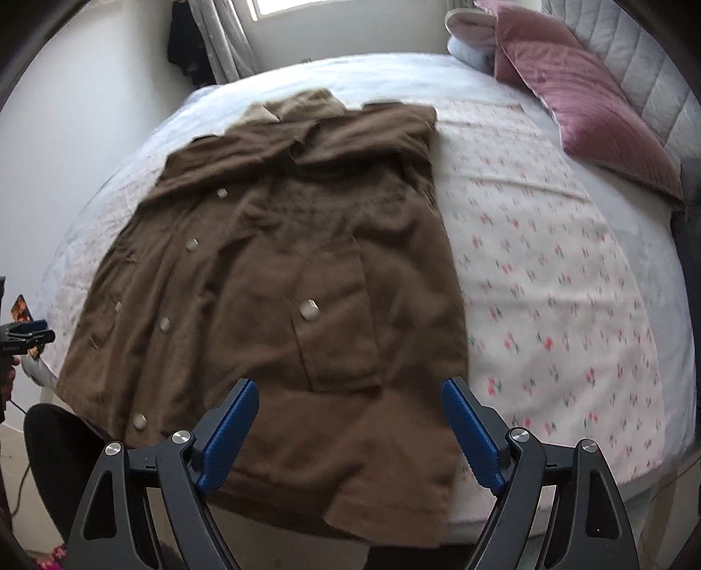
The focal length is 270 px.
Distance from camera to point column 375, row 269: does it exceed 20 centimetres? Reply YES or NO.
YES

Report the depth value at point column 242, row 376.
about 20.7 centimetres

Looking from the camera, how much further away is point column 210, row 370 than point column 516, row 432?
about 14.6 centimetres

Depth to point column 433, row 101, please.
about 49.2 centimetres

Judging by depth only, is point column 123, row 226 nearer to the viewer than point column 481, row 244? Reply YES or NO.
NO

How long would a straight line from point column 210, row 370 to point column 242, row 376 be?
about 3.7 centimetres

